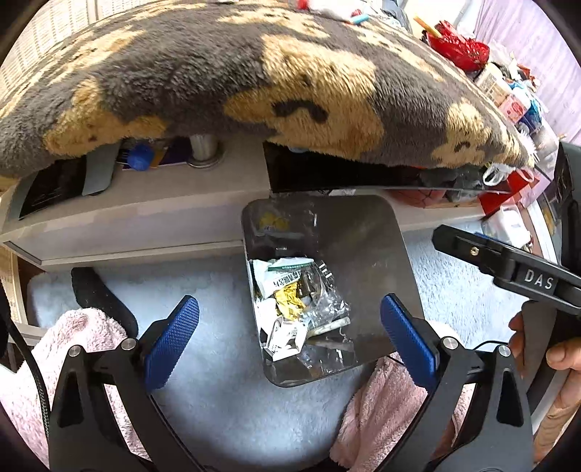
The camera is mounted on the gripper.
Give the 3D distance separating the spot at (434,256) and the spot at (112,129).
72.4 centimeters.
How far does the spot at (333,86) sit from the spot at (333,118)?
2.8 centimeters.
Is the spot at (175,375) nearer to the camera than the spot at (434,256), or the other way round?
The spot at (175,375).
please estimate depth for the spot at (112,129)
9.6 centimeters.
How far away does the spot at (435,344) sit from the point where this was shot?
6.3 centimeters.
how far is it the spot at (435,344) to the spot at (216,334)
40.3 centimeters.
Check whether the spot at (216,334) lies at a greater depth than the spot at (333,118). Return a boolean.
True
